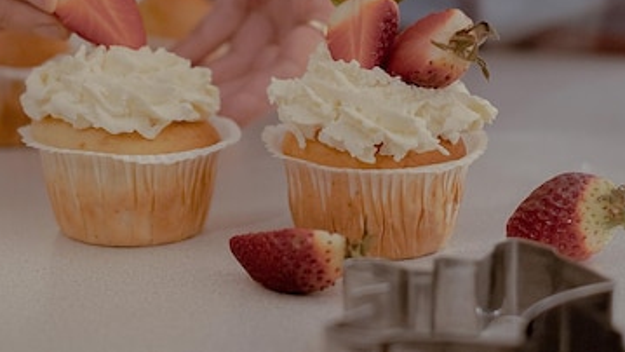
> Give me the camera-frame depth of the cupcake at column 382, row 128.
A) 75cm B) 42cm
A
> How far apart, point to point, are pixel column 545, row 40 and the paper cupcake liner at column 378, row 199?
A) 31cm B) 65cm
A
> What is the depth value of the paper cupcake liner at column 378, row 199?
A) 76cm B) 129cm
A
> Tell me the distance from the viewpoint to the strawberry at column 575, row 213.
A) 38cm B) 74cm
B
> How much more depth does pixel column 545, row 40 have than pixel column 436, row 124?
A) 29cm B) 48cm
A
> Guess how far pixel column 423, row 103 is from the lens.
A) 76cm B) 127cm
A
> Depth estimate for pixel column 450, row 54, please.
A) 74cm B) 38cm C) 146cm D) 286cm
A
